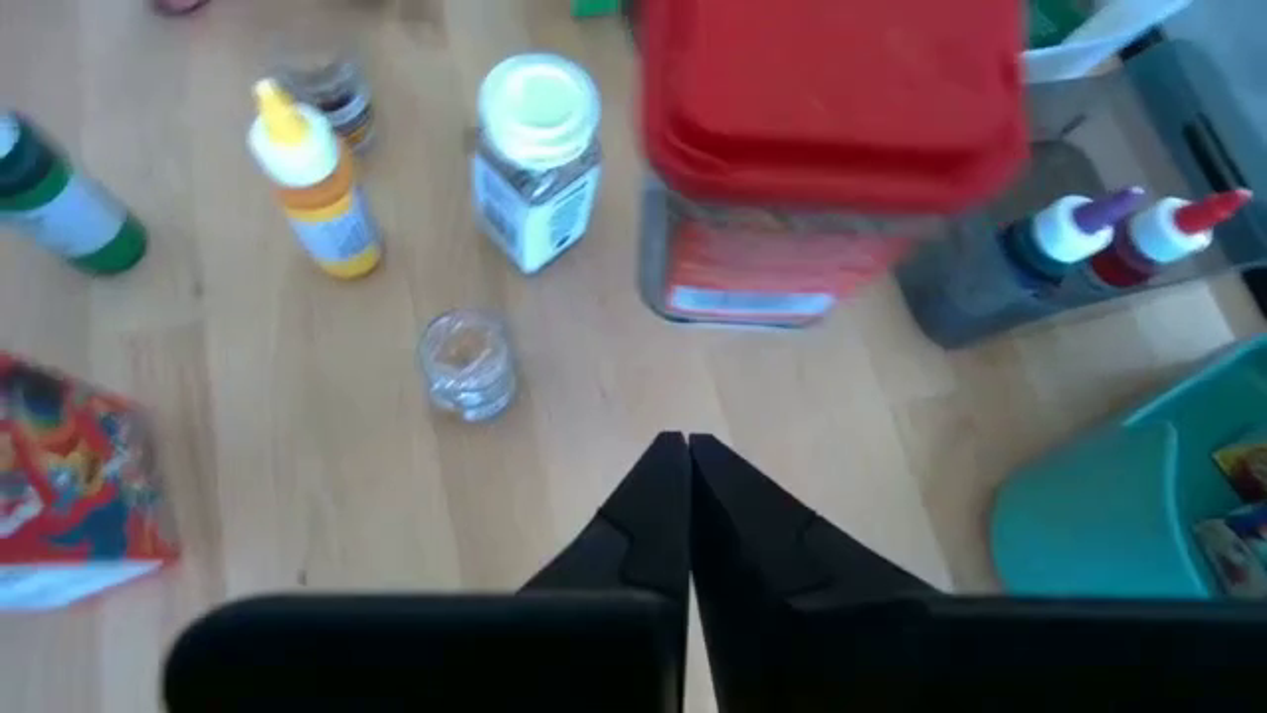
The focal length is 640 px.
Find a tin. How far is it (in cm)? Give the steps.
Position in the image: (832, 161)
Edges: (648, 163), (1024, 163)
Span in the image = 1024 − 648 = 376 px
Actual span ≈ 4.5 cm
Depth = focal length × actual span / span in the image = 640 × 4.5 / 376 = 7.7 cm
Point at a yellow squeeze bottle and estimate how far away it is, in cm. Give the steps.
Position in the image: (317, 189)
Edges: (275, 197), (350, 158)
Span in the image = √((350 − 275)² + (197 − 158)²) = 85 px
Actual span ≈ 3.2 cm
Depth = focal length × actual span / span in the image = 640 × 3.2 / 85 = 24.1 cm
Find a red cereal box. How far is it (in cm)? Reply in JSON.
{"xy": [72, 486], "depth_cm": 21.4}
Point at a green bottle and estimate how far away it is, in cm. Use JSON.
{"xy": [72, 208], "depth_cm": 25.8}
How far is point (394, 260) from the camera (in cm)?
32.6
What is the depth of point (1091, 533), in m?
0.26
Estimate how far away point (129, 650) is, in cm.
25.6
